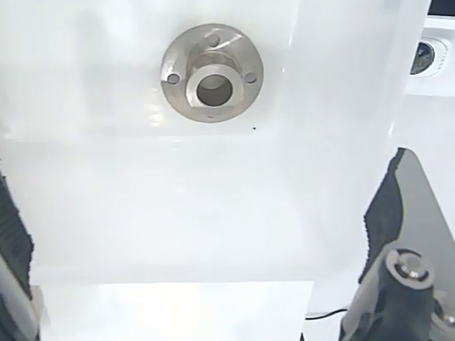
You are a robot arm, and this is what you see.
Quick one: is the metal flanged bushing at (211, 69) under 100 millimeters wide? Yes
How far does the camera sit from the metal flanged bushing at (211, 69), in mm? Approximately 199 millimeters
